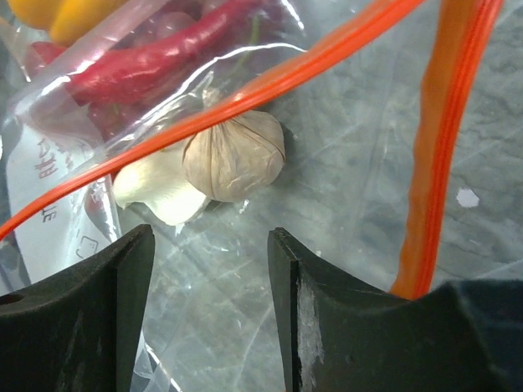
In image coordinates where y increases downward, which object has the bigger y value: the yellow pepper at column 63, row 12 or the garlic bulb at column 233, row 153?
The garlic bulb.
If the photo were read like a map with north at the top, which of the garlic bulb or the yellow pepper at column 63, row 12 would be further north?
The yellow pepper.
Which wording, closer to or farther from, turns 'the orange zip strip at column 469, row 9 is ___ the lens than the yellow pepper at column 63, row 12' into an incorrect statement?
Farther from.
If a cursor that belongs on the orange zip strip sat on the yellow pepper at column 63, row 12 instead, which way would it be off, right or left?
Left.
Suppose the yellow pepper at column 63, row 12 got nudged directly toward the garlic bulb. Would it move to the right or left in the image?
Right.
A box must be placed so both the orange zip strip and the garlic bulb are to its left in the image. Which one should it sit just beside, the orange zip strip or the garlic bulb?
The orange zip strip.
